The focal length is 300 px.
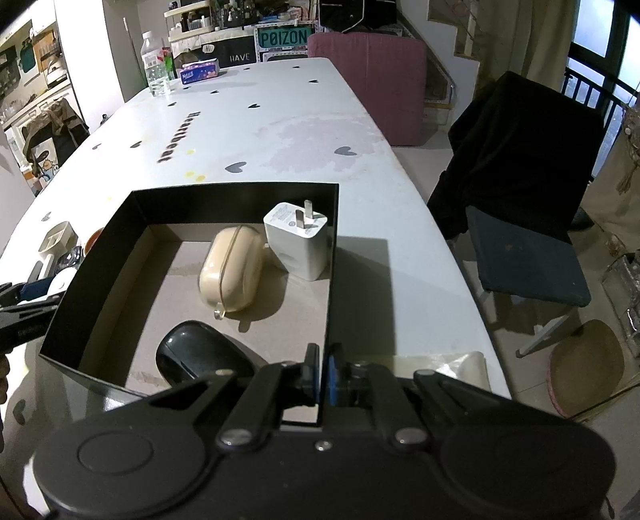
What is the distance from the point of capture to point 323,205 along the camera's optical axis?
229mm

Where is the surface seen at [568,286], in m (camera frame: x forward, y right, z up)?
(0.618, 0.663, -0.024)

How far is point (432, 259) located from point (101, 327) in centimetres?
29.6

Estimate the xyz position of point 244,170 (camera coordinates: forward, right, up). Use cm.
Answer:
(35.4, -10.5, 13.7)

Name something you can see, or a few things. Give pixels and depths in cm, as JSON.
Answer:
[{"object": "draped chair", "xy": [524, 156], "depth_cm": 67.0}]

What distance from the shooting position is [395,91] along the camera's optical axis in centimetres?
151.7

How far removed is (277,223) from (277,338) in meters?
0.083

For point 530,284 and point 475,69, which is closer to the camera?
point 530,284

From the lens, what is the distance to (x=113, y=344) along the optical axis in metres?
0.201

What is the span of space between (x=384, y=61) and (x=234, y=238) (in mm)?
1726

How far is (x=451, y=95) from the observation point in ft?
5.667

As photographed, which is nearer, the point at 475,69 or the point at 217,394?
the point at 217,394

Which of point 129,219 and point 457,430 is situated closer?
point 457,430

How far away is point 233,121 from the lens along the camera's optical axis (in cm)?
46.3

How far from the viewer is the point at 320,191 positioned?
0.221 m

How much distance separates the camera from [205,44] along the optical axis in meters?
1.357

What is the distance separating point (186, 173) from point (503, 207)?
2.756ft

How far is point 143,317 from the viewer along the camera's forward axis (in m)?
0.219
